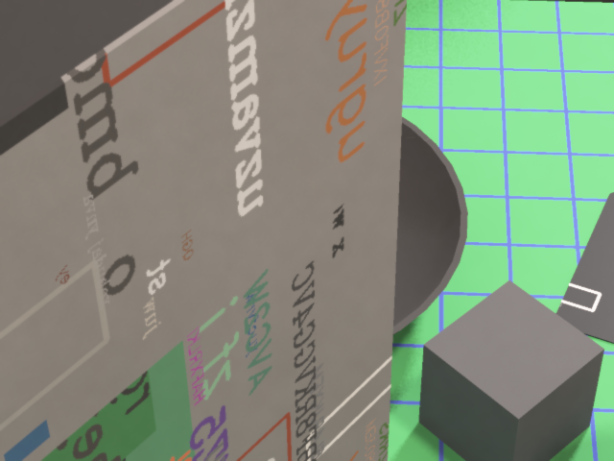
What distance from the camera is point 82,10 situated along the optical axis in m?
0.283

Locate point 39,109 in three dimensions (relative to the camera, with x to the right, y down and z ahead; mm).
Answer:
(-46, -21, 268)

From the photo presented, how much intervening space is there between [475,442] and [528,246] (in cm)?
12.2

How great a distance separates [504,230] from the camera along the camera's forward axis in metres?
0.690

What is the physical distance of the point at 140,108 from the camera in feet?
0.953

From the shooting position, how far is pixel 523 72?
0.765 m

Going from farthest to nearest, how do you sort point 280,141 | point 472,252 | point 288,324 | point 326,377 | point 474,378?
point 472,252 > point 474,378 > point 326,377 > point 288,324 > point 280,141

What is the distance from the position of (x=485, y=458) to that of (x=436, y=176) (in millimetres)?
137

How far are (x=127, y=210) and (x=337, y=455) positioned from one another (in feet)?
0.527

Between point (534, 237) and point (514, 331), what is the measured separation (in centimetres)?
10.8

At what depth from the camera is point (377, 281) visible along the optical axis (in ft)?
1.339

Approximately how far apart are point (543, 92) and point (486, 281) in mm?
128

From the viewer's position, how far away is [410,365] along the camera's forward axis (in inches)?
25.11

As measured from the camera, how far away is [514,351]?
22.86 inches

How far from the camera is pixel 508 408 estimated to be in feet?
1.844

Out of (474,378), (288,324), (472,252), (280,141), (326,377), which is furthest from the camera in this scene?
(472,252)

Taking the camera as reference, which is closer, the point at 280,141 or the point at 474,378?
the point at 280,141

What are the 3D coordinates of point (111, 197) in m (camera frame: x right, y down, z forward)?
(-0.037, -0.006, 0.297)

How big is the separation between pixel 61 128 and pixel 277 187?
0.079 meters

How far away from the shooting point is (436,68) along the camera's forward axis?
0.768 metres

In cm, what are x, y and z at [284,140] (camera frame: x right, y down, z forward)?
(-0.5, -1.9, 33.7)

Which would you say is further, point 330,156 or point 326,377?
point 326,377

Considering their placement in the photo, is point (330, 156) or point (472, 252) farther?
point (472, 252)
